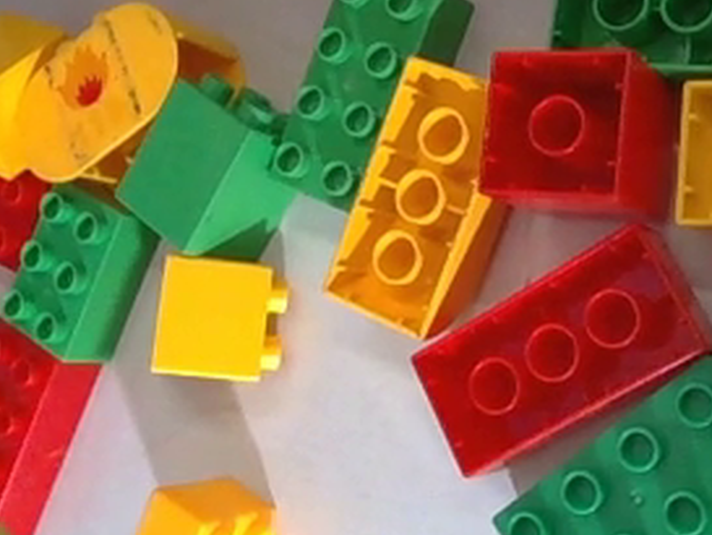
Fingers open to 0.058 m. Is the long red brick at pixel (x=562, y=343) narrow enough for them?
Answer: Yes.
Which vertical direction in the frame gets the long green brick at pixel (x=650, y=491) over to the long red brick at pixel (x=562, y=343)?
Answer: Up.
